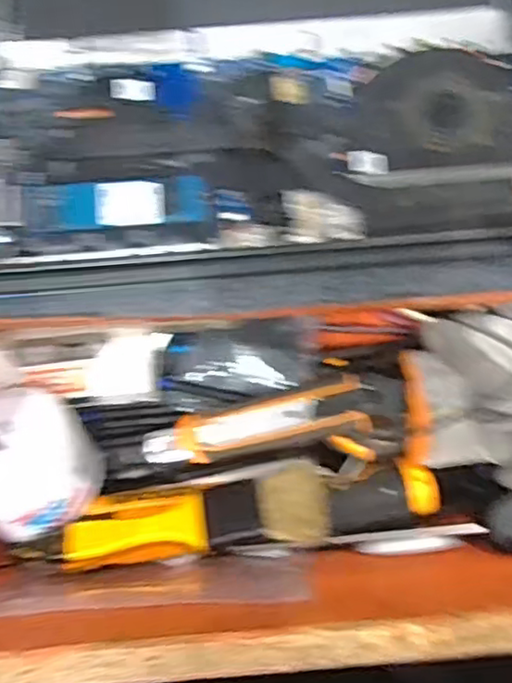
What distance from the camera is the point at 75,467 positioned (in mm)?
405

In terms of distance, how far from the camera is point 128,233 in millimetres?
297

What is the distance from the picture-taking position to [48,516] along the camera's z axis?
0.396 m

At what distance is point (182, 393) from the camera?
451mm

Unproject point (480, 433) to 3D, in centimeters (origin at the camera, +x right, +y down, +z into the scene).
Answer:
(13.9, 5.6, 39.5)

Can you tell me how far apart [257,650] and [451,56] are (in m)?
0.295

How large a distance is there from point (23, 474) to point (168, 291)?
16.5cm

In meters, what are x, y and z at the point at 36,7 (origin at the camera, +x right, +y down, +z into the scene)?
(-0.114, -0.173, 0.321)

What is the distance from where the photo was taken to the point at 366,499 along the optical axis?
0.419 metres

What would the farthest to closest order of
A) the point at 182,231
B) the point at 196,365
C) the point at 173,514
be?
the point at 196,365 → the point at 173,514 → the point at 182,231

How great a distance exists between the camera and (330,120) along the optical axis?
30.1 cm

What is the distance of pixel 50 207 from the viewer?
0.990 ft

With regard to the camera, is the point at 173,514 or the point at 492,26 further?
the point at 173,514

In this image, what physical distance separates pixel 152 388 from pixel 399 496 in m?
0.177

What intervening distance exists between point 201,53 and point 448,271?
0.546ft

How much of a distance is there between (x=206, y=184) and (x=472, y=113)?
13.6cm

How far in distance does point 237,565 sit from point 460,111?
30.3cm

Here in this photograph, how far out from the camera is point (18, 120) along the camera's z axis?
1.019 feet

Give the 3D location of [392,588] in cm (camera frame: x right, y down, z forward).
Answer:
(6.9, 12.4, 33.3)

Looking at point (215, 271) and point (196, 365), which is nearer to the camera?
point (215, 271)

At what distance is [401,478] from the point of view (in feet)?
1.368

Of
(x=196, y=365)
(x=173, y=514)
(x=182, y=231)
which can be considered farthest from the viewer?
(x=196, y=365)

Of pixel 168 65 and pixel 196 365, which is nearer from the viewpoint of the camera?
pixel 168 65
